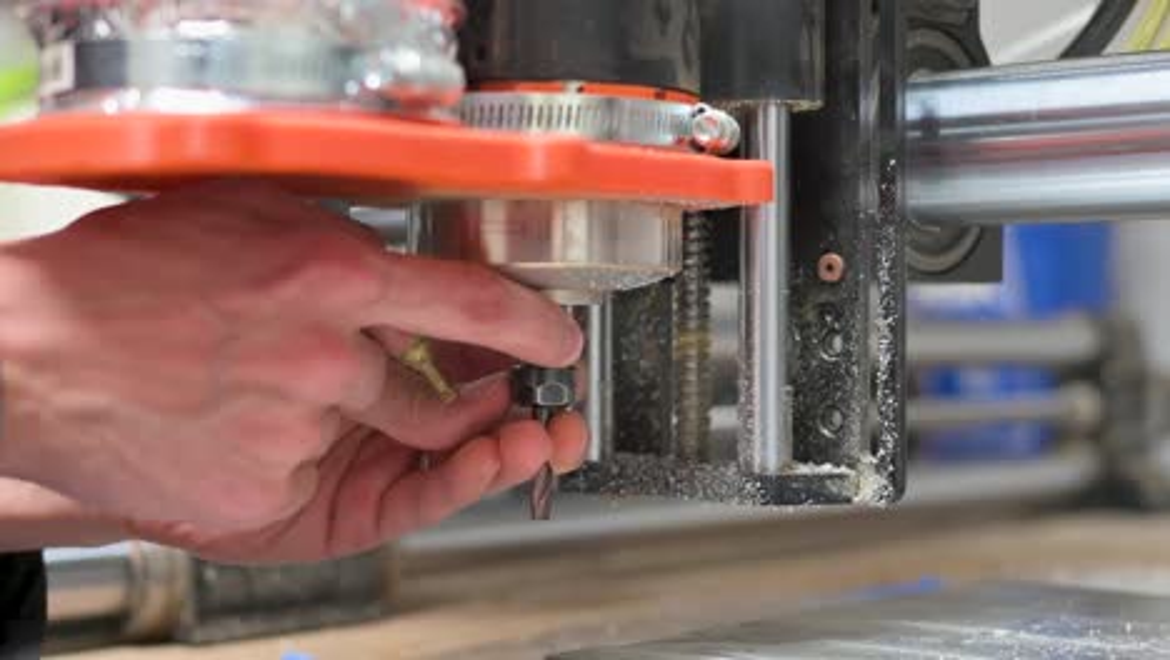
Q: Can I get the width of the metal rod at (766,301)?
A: 1.4 centimetres
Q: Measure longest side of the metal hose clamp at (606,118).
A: 7.3 centimetres
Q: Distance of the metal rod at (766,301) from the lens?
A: 82.0 centimetres
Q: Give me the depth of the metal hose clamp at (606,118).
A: 70.2 centimetres
